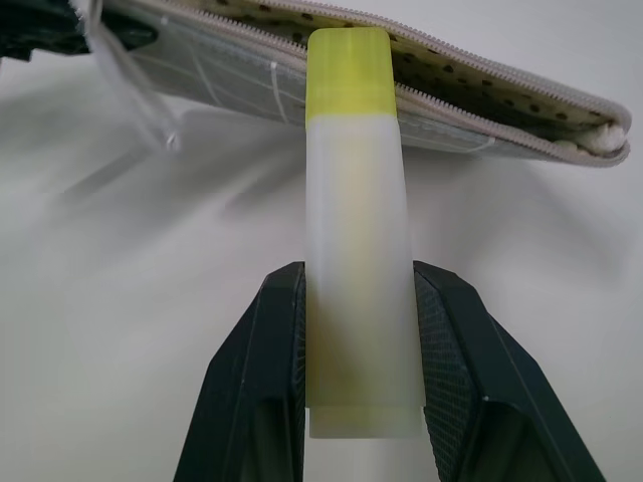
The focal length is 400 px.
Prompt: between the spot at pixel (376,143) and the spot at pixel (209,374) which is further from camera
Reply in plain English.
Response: Of the spot at pixel (376,143) and the spot at pixel (209,374), the one with the larger depth is the spot at pixel (376,143).

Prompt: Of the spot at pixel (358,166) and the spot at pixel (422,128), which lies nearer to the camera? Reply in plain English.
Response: Weighing the spot at pixel (358,166) against the spot at pixel (422,128) for camera distance, the nearer is the spot at pixel (358,166).

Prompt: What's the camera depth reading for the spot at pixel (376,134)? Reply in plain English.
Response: The spot at pixel (376,134) appears at a camera distance of 97 millimeters.

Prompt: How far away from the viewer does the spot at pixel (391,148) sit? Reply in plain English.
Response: The range from the camera to the spot at pixel (391,148) is 97 millimeters.

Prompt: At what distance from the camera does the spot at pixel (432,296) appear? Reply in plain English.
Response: The spot at pixel (432,296) appears at a camera distance of 76 millimeters.

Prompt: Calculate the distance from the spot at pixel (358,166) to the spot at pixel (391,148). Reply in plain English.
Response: From the spot at pixel (358,166) to the spot at pixel (391,148) it is 10 millimeters.

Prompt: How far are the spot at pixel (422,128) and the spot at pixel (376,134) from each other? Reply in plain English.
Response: distance from the spot at pixel (422,128) to the spot at pixel (376,134) is roughly 34 millimeters

